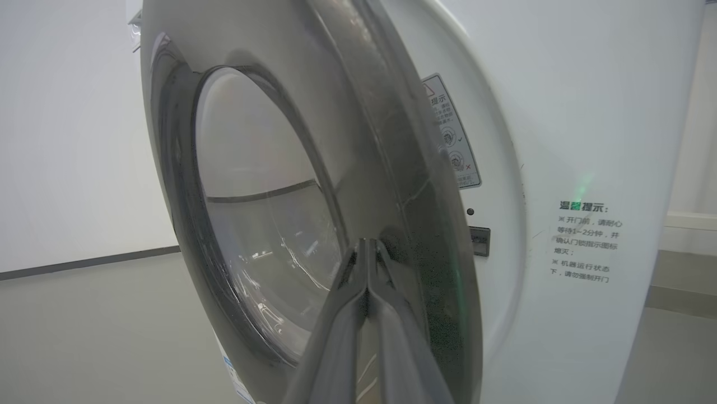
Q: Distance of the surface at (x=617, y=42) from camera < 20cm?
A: Yes
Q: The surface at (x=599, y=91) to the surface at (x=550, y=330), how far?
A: 12.3cm
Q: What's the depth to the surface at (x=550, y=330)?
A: 14.8cm
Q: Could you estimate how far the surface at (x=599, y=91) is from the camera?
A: 10.7cm
